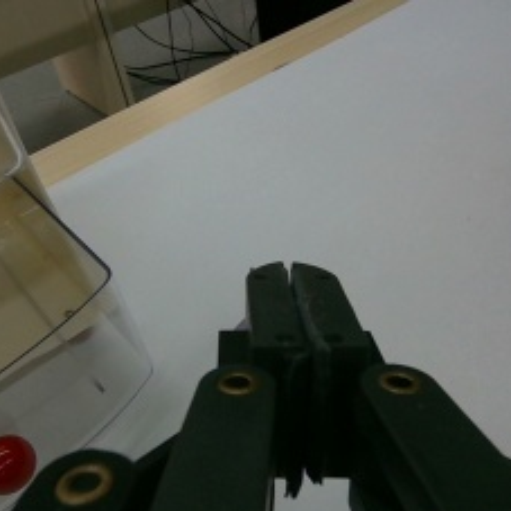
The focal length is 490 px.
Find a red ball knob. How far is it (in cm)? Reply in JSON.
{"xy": [7, 455], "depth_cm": 14.7}
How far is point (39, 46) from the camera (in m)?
1.467
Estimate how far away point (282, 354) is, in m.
0.080
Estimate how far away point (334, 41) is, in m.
0.527
